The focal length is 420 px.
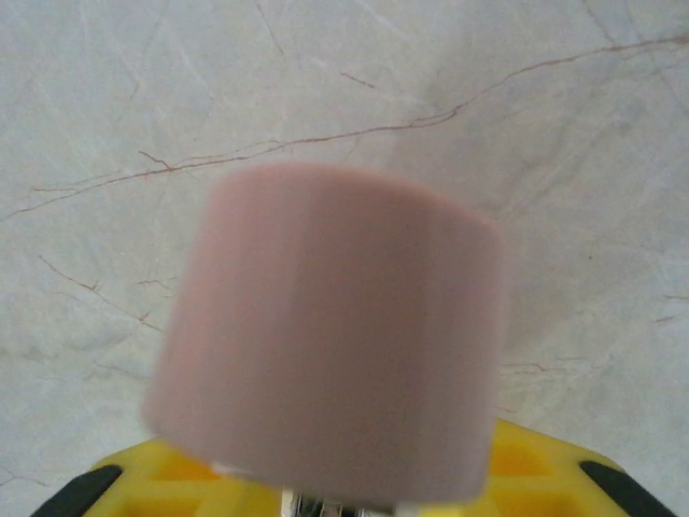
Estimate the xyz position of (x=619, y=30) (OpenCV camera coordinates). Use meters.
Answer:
(0.046, -0.037, 0.068)

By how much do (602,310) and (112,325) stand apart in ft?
0.370

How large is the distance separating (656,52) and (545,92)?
0.017 metres

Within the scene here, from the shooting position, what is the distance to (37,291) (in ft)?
0.359

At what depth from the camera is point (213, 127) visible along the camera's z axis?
8.7 cm

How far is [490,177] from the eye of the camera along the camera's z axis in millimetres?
79

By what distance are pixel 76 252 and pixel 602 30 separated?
0.119 metres

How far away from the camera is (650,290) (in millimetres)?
79

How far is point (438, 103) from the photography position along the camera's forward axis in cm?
7.7

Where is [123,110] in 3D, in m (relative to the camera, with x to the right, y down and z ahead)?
(-0.046, -0.032, 0.090)

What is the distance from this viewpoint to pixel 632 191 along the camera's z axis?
0.075m

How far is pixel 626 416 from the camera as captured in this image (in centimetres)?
8.8

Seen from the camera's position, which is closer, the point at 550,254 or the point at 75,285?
the point at 550,254

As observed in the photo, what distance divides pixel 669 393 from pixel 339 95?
88 mm

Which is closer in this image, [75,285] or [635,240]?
[635,240]

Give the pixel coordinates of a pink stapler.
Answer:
(334, 334)

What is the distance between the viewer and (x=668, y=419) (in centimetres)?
8.6
